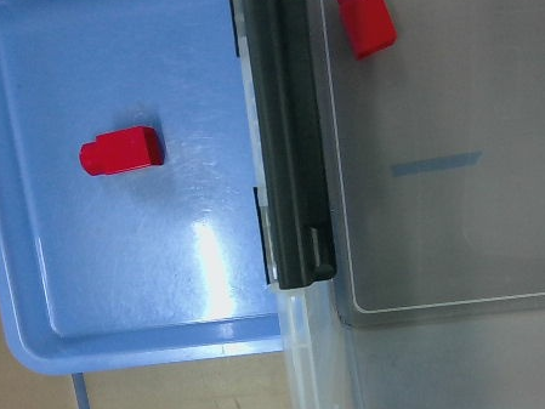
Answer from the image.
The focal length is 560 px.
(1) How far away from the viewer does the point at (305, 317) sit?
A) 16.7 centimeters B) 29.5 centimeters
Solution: B)
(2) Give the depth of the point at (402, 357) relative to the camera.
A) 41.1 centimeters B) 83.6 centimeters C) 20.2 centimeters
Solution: A)
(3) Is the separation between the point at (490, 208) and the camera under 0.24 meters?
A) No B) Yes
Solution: A)
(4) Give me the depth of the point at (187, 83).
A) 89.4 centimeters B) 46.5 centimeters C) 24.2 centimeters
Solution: B)
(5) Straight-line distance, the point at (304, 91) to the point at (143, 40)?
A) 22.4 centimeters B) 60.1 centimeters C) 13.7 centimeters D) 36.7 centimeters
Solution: A)
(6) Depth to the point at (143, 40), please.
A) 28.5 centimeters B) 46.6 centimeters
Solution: B)
